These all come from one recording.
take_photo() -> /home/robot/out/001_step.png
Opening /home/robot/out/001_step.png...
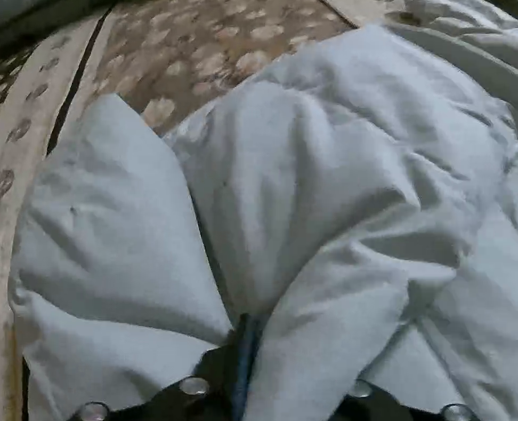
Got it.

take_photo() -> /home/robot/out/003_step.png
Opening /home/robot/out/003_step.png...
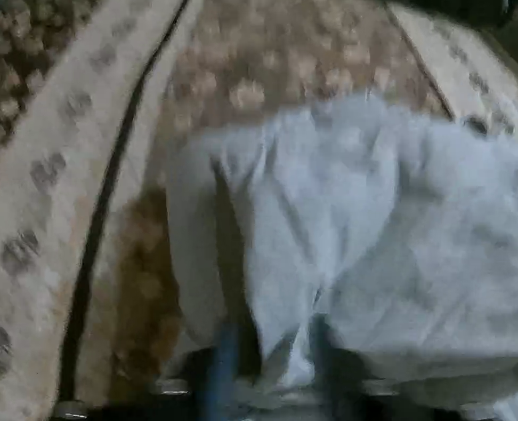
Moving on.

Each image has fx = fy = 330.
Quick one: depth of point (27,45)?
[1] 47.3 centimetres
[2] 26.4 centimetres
[1]
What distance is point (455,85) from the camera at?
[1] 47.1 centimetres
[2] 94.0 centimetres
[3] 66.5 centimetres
[1]
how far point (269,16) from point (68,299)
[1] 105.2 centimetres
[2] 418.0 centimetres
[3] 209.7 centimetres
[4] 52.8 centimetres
[4]
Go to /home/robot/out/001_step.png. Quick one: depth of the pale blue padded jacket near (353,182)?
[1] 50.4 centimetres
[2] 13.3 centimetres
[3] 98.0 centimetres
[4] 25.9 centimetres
[2]
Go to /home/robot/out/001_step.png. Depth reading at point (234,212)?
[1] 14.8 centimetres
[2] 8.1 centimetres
[1]
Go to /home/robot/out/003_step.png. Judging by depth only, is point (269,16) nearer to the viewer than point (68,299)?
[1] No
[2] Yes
[1]
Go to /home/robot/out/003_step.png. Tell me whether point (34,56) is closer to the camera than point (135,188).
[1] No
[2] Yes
[1]
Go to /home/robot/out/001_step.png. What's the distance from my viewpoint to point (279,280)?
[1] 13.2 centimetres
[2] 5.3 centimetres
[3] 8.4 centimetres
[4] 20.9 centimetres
[1]
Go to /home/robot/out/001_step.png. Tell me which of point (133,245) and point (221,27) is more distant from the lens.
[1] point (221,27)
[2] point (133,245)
[1]
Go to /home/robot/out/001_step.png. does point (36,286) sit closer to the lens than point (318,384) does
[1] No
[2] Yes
[1]
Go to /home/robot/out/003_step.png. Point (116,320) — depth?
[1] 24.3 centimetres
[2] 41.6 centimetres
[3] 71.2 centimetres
[1]
